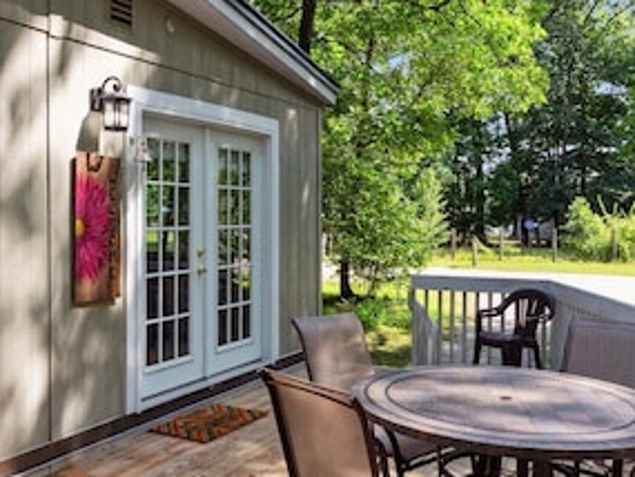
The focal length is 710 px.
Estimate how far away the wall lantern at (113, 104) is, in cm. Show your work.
Edge pixels: (111, 75), (111, 132)
Actual size ≈ 34.1 cm
Size in the image = 132 - 75 = 57 px
Depth = focal length * actual size / size in the image = 710 * 34.1 / 57 = 424.8 cm
